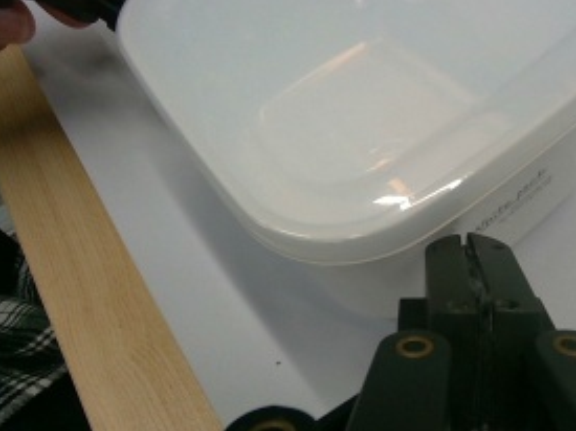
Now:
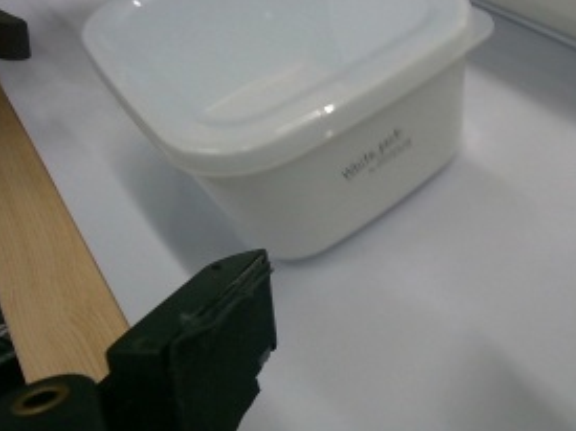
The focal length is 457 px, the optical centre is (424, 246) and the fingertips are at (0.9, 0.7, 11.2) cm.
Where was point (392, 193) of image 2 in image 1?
[515, 233]
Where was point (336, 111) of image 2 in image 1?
[486, 173]
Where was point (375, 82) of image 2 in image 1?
[539, 126]
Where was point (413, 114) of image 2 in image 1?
[565, 147]
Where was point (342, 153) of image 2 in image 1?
[477, 213]
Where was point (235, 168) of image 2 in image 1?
[346, 257]
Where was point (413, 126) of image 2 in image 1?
[559, 160]
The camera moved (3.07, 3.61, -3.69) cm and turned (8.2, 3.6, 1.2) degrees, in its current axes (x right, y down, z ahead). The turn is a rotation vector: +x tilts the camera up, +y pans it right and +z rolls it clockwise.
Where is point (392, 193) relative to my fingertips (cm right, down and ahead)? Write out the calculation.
Match in image 1: (515, 233)
Lens distortion: small
Without the rotation = (515, 233) rotated by (-8.2, -3.6, -1.2) degrees = (486, 297)
Parallax in y = 297 - 193 = 104 px
Pixels from centre = 297 - 246 = 51 px
Depth = (focal length × move down - pixels from centre × move ahead) / parallax = (457 × 3.61 - 51 × (-3.69)) / 104 = (1649.77 - (-188.19)) / 104 = 1837.96 / 104 = 17.7 cm
Right of the camera = (x - centre x) × depth / focal length = (392 - 424) × 17.7 / 457 = -1.2 cm
Down from the camera = (y - centre y) × depth / focal length = (193 - 246) × 17.7 / 457 = -2.1 cm
Offset = (right, down, depth) - fingertips = (-1.2, -2.1, 17.7) - (0.9, 0.7, 11.2) = (-2.1, -2.8, 6.5) cm
Would the fingertips close on that exact spot? no
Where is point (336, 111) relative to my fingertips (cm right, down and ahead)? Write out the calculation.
Match in image 1: (486, 173)
Lens distortion: small
Without the rotation = (486, 173) rotated by (-8.2, -3.6, -1.2) degrees = (455, 238)
Parallax in y = 238 - 111 = 127 px
Pixels from centre = 238 - 246 = -8 px
Depth = (focal length × move down - pixels from centre × move ahead) / parallax = (457 × 3.61 - (-8) × (-3.69)) / 127 = (1649.77 - 29.52) / 127 = 1620.25 / 127 = 12.8 cm
Right of the camera = (x - centre x) × depth / focal length = (336 - 424) × 12.8 / 457 = -2.5 cm
Down from the camera = (y - centre y) × depth / focal length = (111 - 246) × 12.8 / 457 = -3.8 cm
Offset = (right, down, depth) - fingertips = (-2.5, -3.8, 12.8) - (0.9, 0.7, 11.2) = (-3.4, -4.5, 1.6) cm
Would the fingertips close on that exact spot? no
